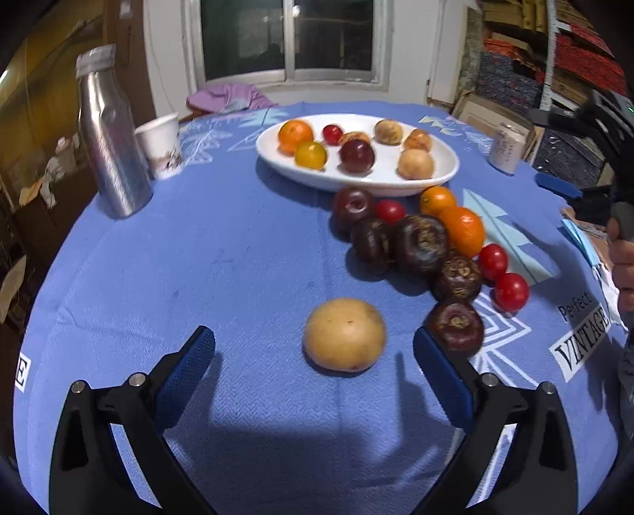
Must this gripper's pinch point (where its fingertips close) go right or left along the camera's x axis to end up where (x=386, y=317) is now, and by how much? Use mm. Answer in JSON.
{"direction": "right", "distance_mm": 47}

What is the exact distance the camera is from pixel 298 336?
0.461ft

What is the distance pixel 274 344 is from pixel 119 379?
11.1 centimetres

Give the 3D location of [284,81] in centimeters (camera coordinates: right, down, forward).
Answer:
(-17.1, -106.0, 115.0)

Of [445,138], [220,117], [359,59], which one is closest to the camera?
[445,138]

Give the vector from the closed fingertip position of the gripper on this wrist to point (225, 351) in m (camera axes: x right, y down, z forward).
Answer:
(-0.052, 0.019, 0.001)

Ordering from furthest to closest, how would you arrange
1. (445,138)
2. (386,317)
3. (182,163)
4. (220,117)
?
(220,117), (445,138), (182,163), (386,317)

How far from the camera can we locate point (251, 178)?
10.56 inches

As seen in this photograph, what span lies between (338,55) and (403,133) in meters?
1.286

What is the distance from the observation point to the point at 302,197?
0.781 feet

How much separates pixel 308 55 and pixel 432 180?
1.434 metres

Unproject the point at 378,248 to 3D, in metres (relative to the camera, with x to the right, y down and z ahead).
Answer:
(0.043, -0.008, 0.155)

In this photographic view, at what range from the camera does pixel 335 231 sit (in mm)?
204

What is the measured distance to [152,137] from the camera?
238mm

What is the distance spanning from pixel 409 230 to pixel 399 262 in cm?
2.2

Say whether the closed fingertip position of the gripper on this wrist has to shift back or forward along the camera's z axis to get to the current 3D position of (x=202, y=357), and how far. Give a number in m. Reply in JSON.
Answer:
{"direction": "back", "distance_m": 0.034}

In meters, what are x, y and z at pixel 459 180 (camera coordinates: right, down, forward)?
(0.204, -0.112, 0.282)

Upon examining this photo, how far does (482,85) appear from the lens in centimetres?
98.9

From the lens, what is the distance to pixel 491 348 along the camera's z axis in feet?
0.418

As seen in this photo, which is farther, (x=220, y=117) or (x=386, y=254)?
(x=220, y=117)

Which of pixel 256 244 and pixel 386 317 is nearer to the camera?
pixel 386 317

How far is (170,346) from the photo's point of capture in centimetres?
13.0

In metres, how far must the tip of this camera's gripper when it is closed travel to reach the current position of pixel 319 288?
0.038

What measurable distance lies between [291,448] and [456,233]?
0.176 metres

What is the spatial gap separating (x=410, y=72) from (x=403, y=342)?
1.627 meters

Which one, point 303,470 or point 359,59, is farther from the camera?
point 359,59

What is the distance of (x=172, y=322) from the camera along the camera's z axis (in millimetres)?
143
